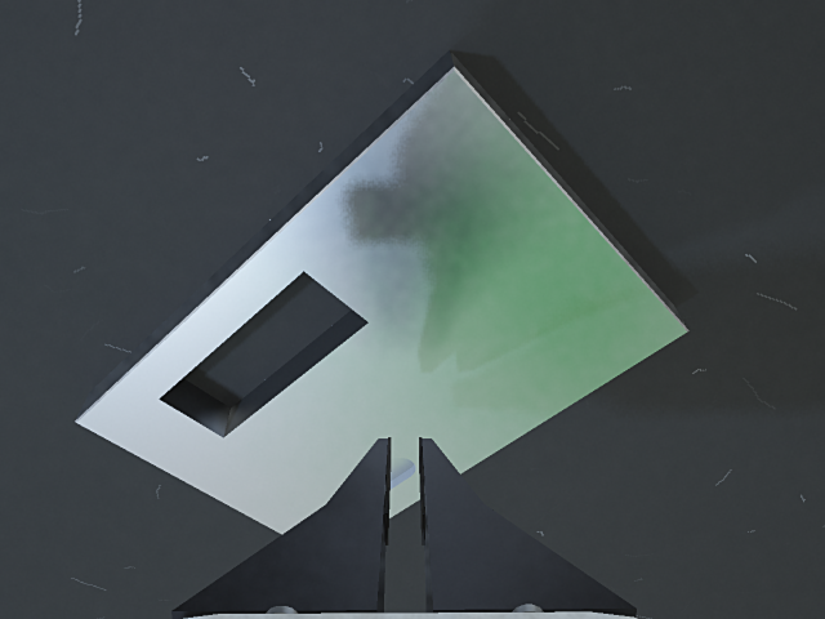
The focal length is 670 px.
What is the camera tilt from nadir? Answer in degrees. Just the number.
36
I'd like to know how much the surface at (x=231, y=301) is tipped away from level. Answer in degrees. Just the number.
0
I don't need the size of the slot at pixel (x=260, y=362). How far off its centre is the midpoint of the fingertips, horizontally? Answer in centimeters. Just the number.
3.9
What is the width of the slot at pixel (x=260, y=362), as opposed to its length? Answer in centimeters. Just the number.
2.2
